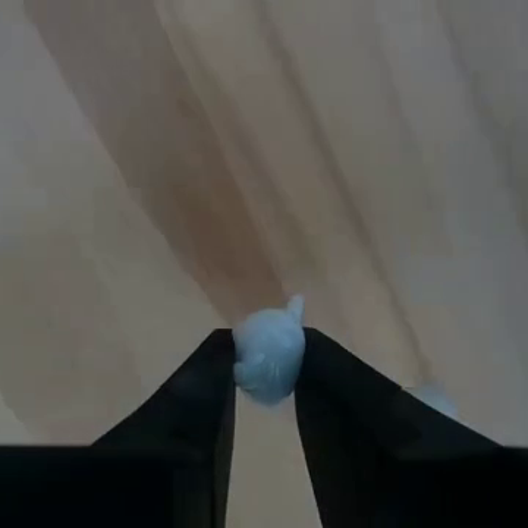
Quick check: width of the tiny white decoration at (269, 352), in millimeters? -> about 13 millimeters
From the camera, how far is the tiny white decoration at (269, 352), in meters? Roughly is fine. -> about 0.09 meters
